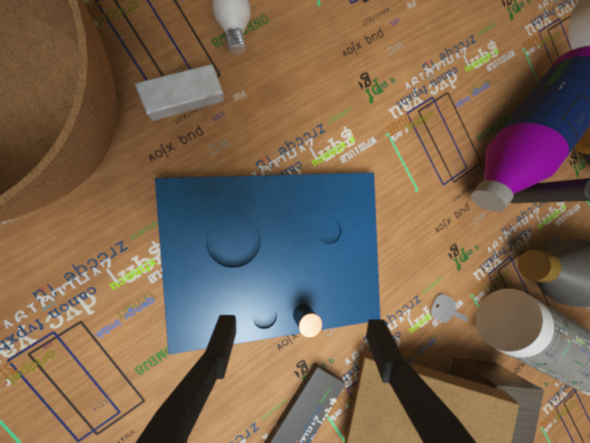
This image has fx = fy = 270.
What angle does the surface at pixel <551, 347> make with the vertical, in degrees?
76
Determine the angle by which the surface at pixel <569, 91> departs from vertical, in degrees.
49
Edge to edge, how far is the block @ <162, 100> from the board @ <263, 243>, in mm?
46
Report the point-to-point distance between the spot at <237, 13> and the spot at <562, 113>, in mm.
290
